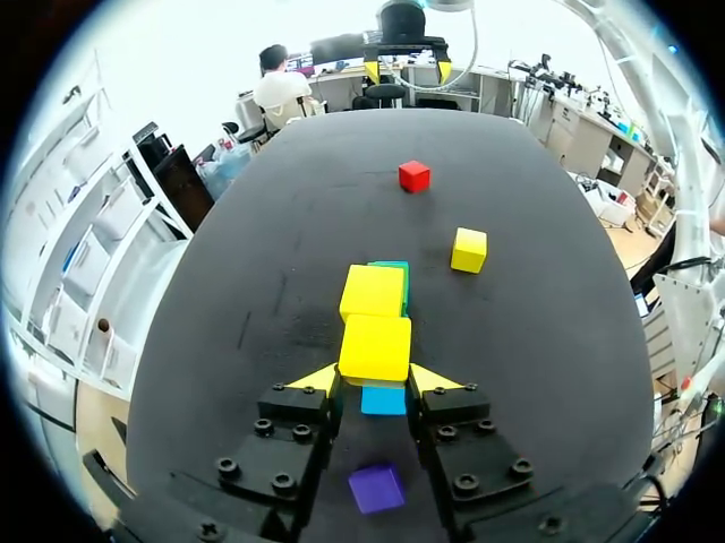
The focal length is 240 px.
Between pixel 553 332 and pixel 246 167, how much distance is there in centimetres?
59.2

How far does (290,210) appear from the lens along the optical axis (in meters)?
0.312

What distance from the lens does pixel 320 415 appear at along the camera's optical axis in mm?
68

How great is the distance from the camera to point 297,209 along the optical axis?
0.312m

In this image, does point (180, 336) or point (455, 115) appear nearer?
point (180, 336)

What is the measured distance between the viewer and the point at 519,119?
1.746 meters

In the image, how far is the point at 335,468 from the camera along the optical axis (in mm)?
139

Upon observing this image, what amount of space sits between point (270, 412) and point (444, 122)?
60.2 centimetres

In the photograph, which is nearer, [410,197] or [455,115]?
[410,197]

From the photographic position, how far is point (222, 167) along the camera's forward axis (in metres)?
1.484

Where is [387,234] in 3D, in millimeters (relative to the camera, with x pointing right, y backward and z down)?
(16, -267, -48)

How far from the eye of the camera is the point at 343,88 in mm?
2014

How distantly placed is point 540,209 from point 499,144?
0.699 feet

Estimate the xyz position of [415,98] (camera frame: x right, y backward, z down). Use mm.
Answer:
(433, -1962, -1861)

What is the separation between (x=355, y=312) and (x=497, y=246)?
20.4cm

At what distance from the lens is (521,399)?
15.3 cm

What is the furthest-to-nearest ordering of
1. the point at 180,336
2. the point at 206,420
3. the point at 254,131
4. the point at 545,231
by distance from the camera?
the point at 254,131 > the point at 545,231 > the point at 180,336 > the point at 206,420

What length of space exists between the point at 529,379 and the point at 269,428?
20.2 cm

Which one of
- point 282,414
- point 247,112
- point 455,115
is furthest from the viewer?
point 247,112

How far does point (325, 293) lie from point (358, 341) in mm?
135

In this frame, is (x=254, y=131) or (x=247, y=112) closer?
(x=254, y=131)

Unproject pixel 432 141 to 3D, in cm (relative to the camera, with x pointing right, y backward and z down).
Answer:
(11.3, -39.9, -26.1)

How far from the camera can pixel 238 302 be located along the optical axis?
234mm
